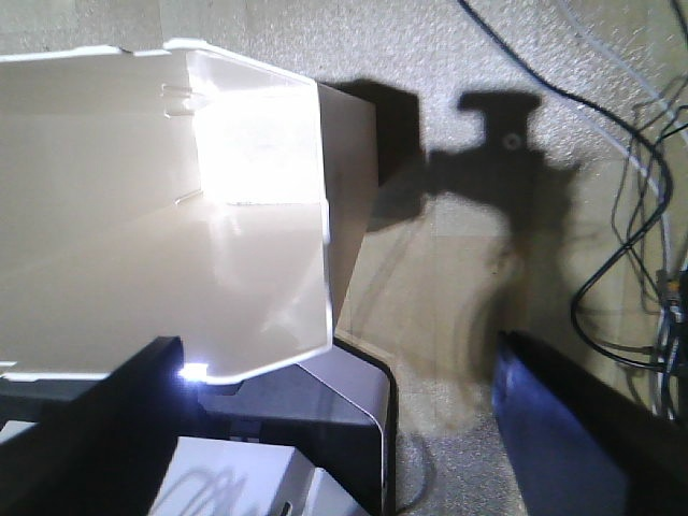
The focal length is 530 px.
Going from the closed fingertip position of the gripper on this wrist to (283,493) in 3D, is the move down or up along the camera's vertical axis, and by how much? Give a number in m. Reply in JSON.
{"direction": "down", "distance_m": 0.235}

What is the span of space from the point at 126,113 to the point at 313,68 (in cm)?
26.8

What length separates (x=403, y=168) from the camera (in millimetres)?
720

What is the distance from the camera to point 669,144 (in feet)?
2.20

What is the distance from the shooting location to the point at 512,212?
2.339 ft

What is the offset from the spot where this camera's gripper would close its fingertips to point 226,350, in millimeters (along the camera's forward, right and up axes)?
(222, -76, -40)

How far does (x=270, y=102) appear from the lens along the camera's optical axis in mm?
737

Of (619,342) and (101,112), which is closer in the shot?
(101,112)

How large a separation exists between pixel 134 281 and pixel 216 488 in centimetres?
25.4

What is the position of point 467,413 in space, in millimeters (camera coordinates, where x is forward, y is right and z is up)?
(794, 182, -256)

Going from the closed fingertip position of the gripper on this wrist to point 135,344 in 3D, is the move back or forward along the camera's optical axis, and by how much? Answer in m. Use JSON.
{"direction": "forward", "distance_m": 0.234}

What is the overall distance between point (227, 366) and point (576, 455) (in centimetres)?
26.3

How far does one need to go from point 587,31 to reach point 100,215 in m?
0.59

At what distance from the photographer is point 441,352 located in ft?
2.54

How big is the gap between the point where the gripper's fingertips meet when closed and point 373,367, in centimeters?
64.8

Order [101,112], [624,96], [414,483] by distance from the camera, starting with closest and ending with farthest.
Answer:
1. [101,112]
2. [624,96]
3. [414,483]

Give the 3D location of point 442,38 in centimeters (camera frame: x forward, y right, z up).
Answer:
(67.4, 12.4, 25.7)

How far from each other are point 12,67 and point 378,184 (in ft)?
1.58

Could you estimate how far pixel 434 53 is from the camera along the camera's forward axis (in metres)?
0.68

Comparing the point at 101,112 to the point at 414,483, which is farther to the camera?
the point at 414,483

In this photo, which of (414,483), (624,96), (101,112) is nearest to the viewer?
(101,112)

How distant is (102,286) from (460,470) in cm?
62.4

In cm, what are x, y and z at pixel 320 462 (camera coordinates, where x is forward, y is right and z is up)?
(64.3, -2.8, -26.6)

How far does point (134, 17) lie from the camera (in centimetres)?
75.0

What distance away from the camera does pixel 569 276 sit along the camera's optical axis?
0.72m

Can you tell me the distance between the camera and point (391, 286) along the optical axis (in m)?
0.76
